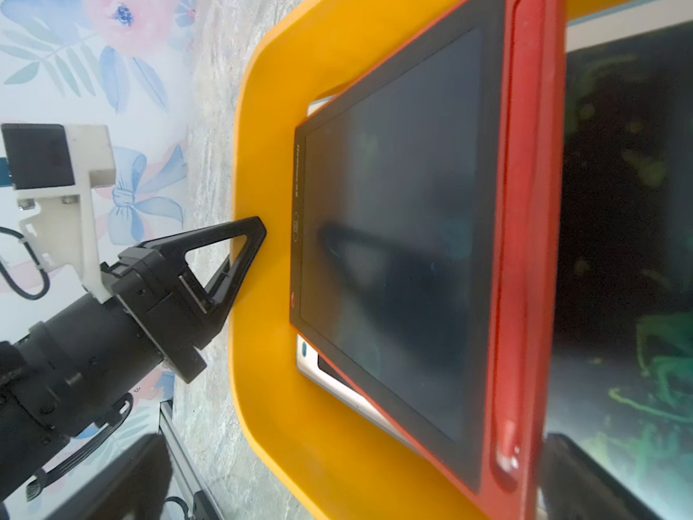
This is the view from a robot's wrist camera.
gripper line-up move for the red-framed tablet - 2.7 centimeters to the right / 4.5 centimeters up
remaining TCP advance to the red-framed tablet - 9.1 centimeters
